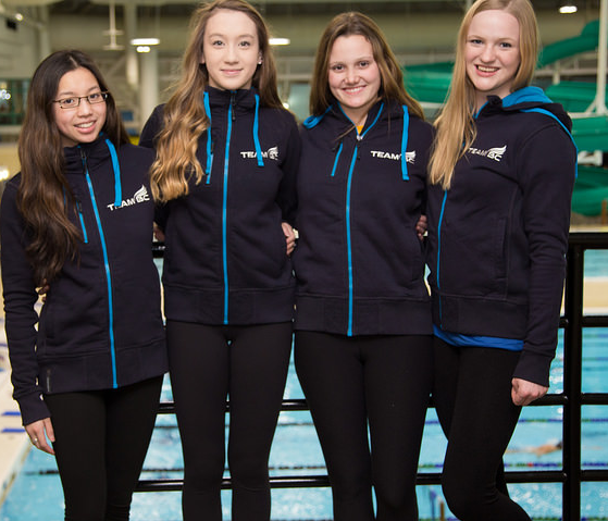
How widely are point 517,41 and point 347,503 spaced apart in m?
1.12

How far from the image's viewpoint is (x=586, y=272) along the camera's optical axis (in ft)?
44.1

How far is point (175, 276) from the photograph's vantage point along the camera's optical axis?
1840 millimetres

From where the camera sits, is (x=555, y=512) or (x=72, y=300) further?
(x=555, y=512)

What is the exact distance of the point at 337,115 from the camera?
6.34ft

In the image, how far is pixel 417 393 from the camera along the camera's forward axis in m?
1.80

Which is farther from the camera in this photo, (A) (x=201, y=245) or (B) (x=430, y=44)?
(B) (x=430, y=44)

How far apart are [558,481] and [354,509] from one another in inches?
24.1

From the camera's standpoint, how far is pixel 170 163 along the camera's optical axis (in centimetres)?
178

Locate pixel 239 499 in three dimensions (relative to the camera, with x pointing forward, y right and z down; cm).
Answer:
(184, -15, 57)

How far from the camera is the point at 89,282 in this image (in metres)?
1.75

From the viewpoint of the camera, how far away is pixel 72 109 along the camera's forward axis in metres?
1.76

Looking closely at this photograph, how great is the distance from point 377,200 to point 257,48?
1.57 ft

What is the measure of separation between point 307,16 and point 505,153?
17486mm

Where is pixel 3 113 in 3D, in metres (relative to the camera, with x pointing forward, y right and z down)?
(20.31, -7.91, -3.87)

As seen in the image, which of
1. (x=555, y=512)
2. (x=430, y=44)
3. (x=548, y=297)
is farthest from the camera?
(x=430, y=44)

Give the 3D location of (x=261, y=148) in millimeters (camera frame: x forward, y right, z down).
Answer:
(1858, -102, -269)

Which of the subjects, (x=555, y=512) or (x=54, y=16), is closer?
(x=555, y=512)

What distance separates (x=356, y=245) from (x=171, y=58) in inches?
821

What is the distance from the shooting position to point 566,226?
163 cm

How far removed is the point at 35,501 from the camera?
5.56m

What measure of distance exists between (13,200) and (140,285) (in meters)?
0.34

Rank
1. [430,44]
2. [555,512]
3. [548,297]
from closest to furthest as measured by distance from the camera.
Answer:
[548,297] → [555,512] → [430,44]
